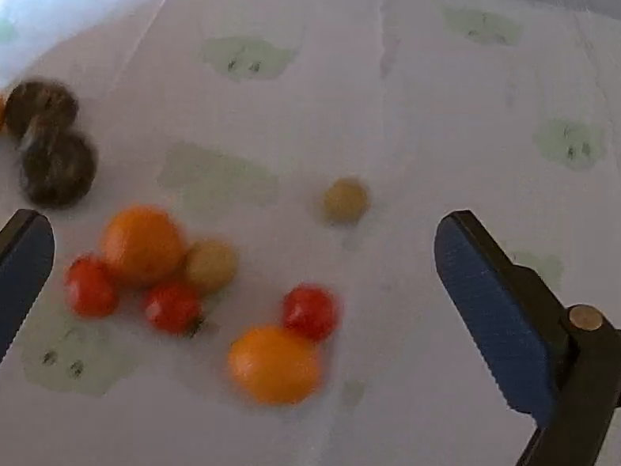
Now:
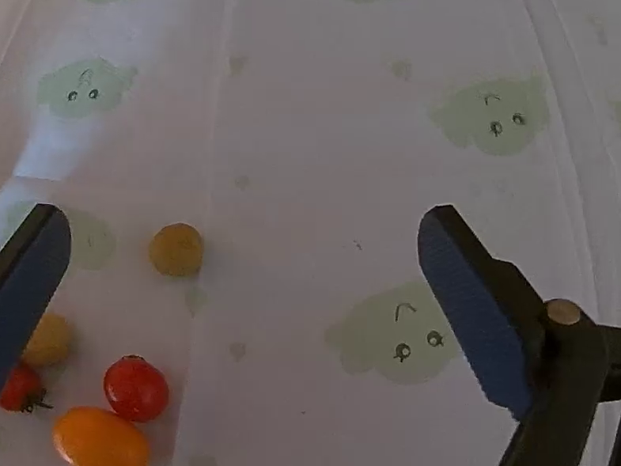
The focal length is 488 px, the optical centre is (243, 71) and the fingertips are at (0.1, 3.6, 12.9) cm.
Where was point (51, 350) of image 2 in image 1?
[219, 275]
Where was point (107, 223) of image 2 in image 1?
[270, 171]
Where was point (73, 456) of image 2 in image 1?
[247, 373]
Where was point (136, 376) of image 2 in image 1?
[314, 300]
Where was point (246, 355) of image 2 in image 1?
[396, 295]
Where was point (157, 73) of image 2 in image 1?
[315, 60]
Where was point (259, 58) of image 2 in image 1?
[403, 67]
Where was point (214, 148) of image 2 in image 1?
[369, 126]
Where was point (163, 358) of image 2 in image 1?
[333, 287]
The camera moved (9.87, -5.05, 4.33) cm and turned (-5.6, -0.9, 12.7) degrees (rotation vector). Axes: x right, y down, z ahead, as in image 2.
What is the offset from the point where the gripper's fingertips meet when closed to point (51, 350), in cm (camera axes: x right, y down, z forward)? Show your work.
Match in image 1: (219, 275)
Lens distortion: too large to triangulate
Depth by eye: about 17.7 cm
Right of the camera: about -8.5 cm
Down from the camera: about 12.3 cm
Offset = (right, down, depth) - fingertips = (-8.5, 12.3, 17.7) - (0.1, 3.6, 12.9) = (-8.6, 8.7, 4.8) cm
Is that point where the fingertips would close? no
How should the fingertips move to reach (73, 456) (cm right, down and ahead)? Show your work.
Match in image 1: (247, 373)
Lens distortion: too large to triangulate
Depth by eye: about 13.6 cm
Right of the camera: about -6.6 cm
Down from the camera: about 14.9 cm
Offset = (right, down, depth) - fingertips = (-6.6, 14.9, 13.6) - (0.1, 3.6, 12.9) = (-6.7, 11.3, 0.7) cm
Is that point where the fingertips would close? no
